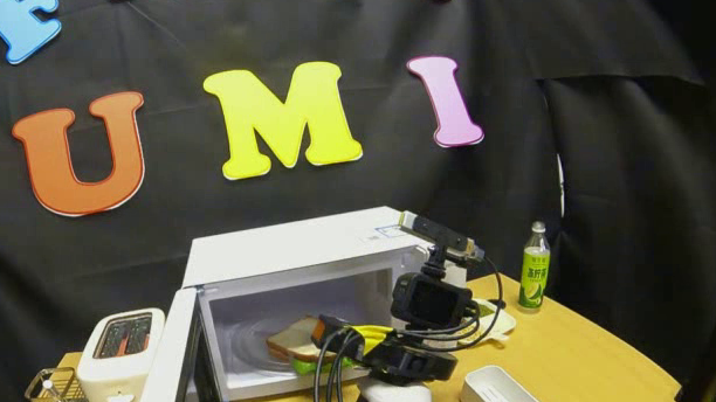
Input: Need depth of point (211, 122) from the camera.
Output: about 79.0 cm
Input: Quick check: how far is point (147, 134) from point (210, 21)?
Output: about 37.0 cm
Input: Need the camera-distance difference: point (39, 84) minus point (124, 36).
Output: about -10.1 cm
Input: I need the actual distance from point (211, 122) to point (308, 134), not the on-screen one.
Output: about 23.4 cm
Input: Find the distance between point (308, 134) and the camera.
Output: about 89.8 cm
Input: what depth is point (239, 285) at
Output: about 43.6 cm
